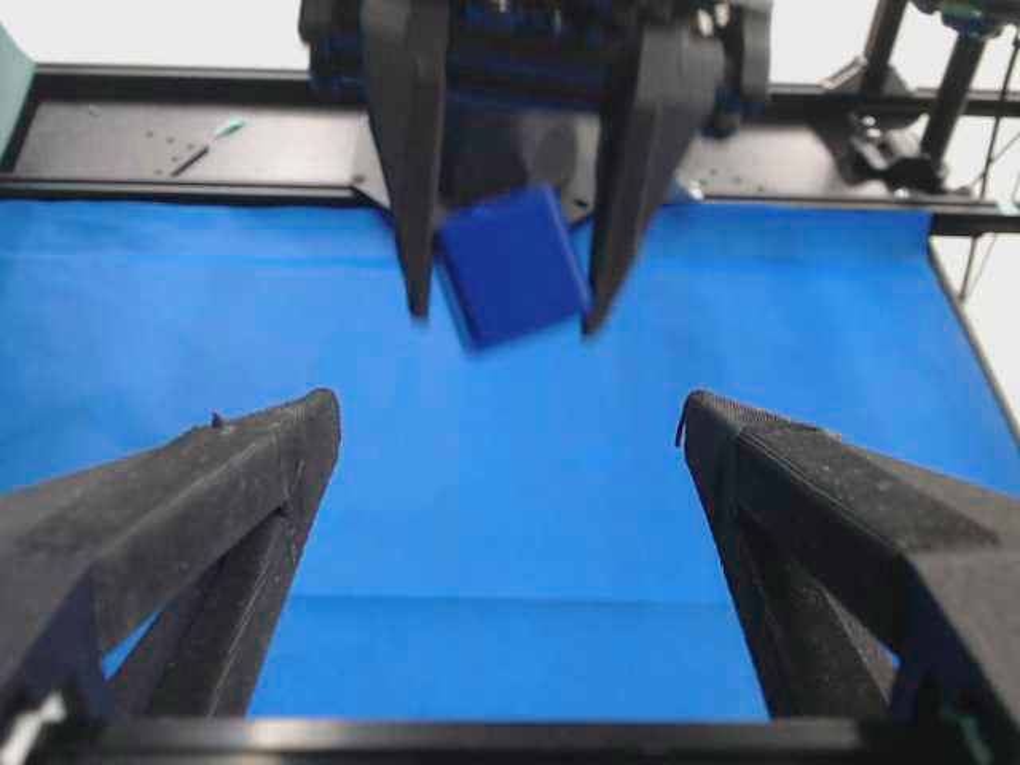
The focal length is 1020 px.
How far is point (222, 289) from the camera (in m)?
0.660
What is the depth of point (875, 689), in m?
0.122
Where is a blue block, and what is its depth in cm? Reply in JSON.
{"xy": [518, 282], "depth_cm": 24.0}
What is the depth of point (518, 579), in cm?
51.2
